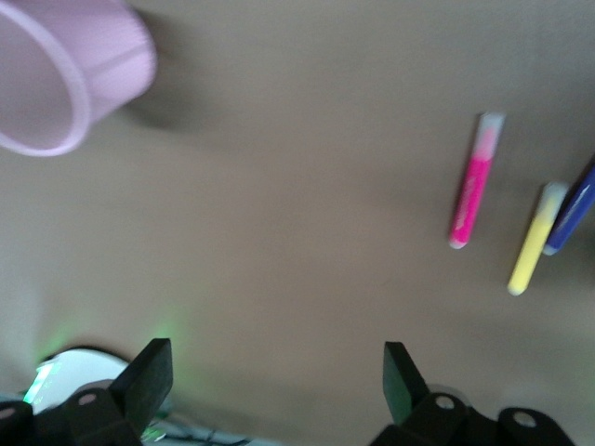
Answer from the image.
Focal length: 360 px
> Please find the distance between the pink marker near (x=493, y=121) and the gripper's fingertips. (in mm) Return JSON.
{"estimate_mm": 245}
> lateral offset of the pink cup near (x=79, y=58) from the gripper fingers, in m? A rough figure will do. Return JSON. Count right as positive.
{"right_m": -0.12}
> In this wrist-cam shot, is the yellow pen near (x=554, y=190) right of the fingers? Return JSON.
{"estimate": true}
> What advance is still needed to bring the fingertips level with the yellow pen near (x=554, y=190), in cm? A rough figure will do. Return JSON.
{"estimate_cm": 15}
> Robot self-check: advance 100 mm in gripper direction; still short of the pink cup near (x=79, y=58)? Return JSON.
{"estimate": false}
